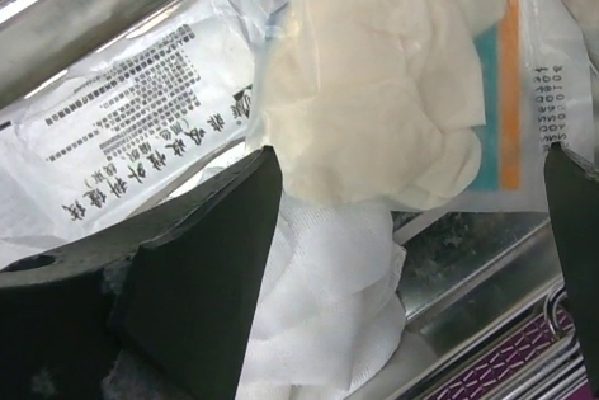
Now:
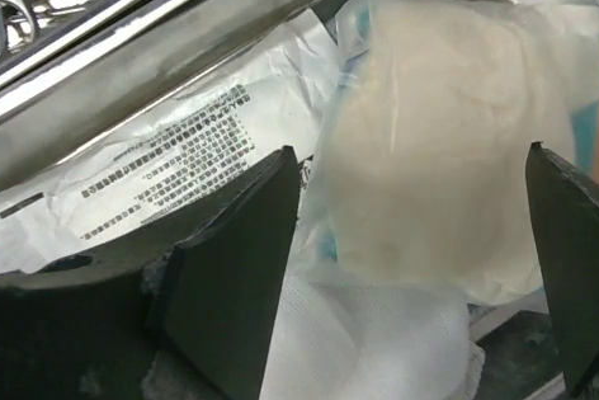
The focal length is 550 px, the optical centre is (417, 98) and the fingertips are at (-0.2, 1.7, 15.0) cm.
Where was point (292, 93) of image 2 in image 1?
[232, 31]
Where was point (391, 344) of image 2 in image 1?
[322, 244]
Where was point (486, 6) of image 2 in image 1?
out of view
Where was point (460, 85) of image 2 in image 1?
[369, 22]
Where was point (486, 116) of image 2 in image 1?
[396, 45]
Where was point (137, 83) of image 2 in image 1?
[93, 24]
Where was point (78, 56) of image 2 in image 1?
out of view
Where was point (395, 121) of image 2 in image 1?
[317, 59]
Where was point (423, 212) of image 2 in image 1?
[351, 136]
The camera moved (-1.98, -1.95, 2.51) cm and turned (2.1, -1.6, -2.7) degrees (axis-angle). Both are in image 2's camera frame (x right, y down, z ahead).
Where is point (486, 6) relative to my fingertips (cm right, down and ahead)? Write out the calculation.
Match in image 1: out of view, so can't triangulate
Depth by eye: about 16.8 cm
Right of the camera = (x - centre x) * depth / focal length = (486 - 417) * 16.8 / 550 = 2.1 cm
Down from the camera = (y - centre y) * depth / focal length = (6 - 98) * 16.8 / 550 = -2.8 cm
From the fingertips = (right, down, depth) - fingertips = (2.1, -2.8, 16.8) - (-0.2, 1.7, 15.0) = (2.3, -4.5, 1.8) cm
Between the fingers? no
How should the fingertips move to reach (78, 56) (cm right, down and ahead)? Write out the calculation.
Match in image 1: out of view, so can't triangulate
Depth by eye: about 13.2 cm
Right of the camera = (x - centre x) * depth / focal length = (78 - 417) * 13.2 / 550 = -8.1 cm
Down from the camera = (y - centre y) * depth / focal length = (56 - 98) * 13.2 / 550 = -1.0 cm
From the fingertips = (right, down, depth) - fingertips = (-8.1, -1.0, 13.2) - (-0.2, 1.7, 15.0) = (-7.9, -2.7, -1.8) cm
Between the fingers? no
